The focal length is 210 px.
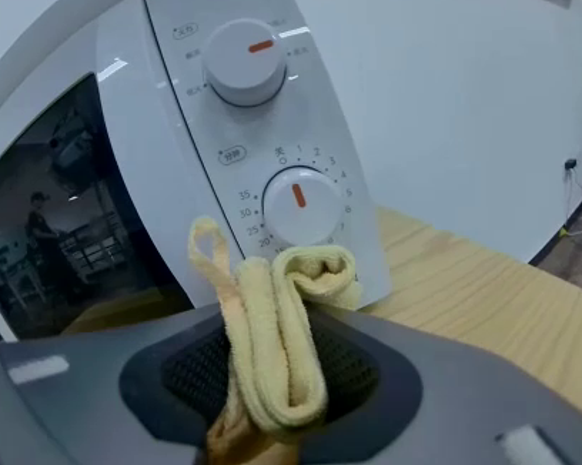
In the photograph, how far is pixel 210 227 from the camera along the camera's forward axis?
101 mm

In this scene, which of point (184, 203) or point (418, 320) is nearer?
point (184, 203)

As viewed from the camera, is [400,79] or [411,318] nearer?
[411,318]

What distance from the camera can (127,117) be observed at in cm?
7.4

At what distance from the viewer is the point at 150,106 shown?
7.6 cm

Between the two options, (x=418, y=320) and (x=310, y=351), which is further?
(x=418, y=320)

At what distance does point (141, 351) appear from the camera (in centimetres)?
5.9

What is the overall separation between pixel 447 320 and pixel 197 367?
0.466 feet

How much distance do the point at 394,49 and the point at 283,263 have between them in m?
0.68

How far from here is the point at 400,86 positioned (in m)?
0.47

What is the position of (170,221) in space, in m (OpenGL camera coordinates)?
(-0.056, 0.004, -0.093)

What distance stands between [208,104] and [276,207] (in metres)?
0.06

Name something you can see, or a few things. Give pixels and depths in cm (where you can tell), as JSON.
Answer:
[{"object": "yellow cloth", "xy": [276, 334], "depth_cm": 9.1}, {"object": "microwave", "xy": [106, 186]}]

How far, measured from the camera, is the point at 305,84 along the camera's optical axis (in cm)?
9.4

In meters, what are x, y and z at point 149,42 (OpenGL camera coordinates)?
(-0.072, 0.094, -0.070)

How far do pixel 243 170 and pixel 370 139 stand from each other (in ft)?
1.65

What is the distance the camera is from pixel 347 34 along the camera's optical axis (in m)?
0.42

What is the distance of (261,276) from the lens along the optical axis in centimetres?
9.8
